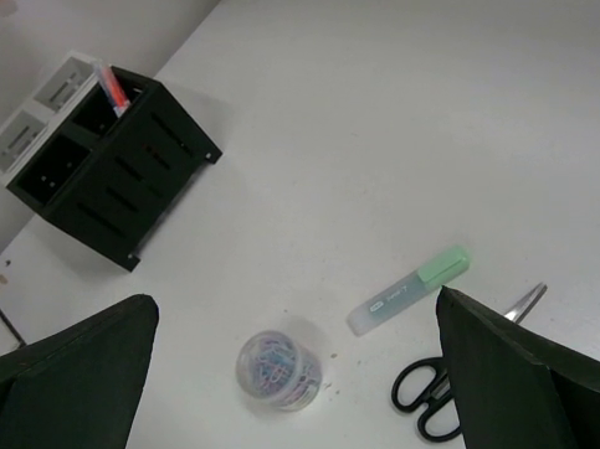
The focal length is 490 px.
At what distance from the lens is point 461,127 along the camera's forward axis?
0.504 m

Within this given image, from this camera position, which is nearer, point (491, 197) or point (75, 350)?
point (75, 350)

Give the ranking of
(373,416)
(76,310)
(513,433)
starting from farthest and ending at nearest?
(76,310) → (373,416) → (513,433)

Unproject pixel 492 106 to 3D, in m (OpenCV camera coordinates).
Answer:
(0.198, -0.122, 0.502)

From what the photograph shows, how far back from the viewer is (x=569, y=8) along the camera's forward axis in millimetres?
525

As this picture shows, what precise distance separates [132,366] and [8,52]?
0.701 metres

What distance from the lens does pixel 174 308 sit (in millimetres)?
539

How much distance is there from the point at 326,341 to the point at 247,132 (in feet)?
1.008

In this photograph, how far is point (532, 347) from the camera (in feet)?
0.304

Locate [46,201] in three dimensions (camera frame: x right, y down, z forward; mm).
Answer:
(-283, -25, 552)

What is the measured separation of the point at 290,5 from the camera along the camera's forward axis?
28.99 inches

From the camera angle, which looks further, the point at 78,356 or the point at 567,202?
the point at 567,202

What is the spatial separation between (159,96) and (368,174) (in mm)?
240

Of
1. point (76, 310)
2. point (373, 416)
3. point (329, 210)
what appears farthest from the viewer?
point (76, 310)

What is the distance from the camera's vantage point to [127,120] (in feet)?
1.706

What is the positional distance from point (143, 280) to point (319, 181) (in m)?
0.237

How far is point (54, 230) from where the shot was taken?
69.6 centimetres

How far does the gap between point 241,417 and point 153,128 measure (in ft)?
1.043

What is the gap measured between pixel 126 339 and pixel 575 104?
0.482 m

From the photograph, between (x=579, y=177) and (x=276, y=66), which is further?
(x=276, y=66)

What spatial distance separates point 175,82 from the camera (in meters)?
0.757

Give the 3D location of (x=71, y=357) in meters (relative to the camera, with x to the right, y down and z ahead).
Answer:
(-0.046, 0.027, 0.098)

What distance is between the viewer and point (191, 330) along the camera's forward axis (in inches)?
20.29
